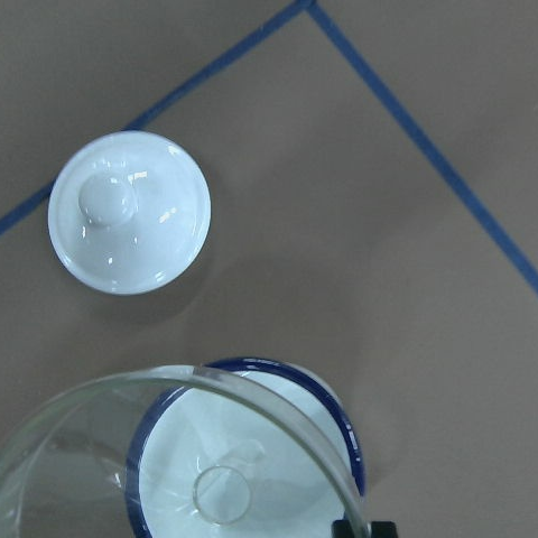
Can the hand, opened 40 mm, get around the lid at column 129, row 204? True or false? False.
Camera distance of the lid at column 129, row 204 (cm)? About 31.4 cm.
